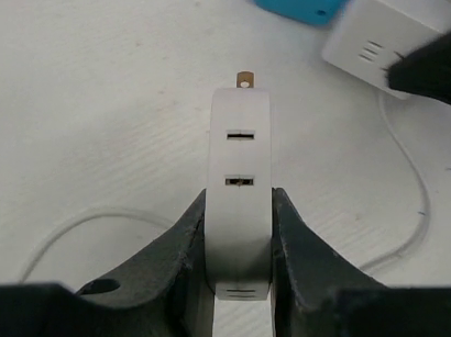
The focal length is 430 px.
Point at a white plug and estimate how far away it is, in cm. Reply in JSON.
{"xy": [239, 170], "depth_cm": 10.8}
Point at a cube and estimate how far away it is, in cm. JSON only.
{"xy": [400, 11], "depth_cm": 20.6}
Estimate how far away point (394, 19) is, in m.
0.210
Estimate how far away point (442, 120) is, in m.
0.298
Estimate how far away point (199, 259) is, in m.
0.107
